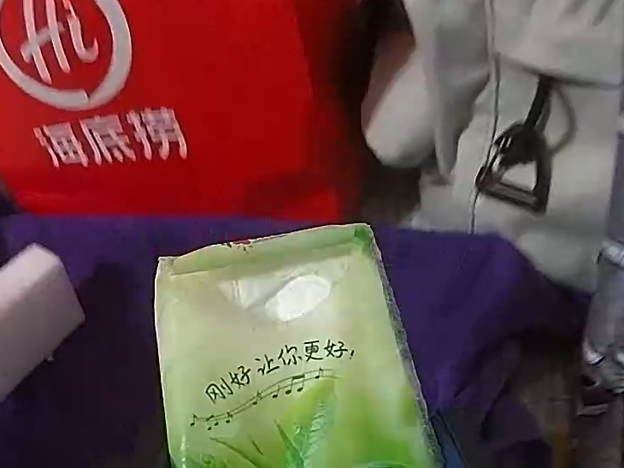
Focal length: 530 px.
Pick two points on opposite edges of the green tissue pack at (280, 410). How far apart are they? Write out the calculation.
Actual span ≈ 5.0 cm
Endpoints: (167, 435), (417, 382)
Span in the image = √((417 − 167)² + (435 − 382)²) = 256 px
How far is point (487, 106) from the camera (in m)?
0.211
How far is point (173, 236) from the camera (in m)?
0.282
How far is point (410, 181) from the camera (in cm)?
29.0
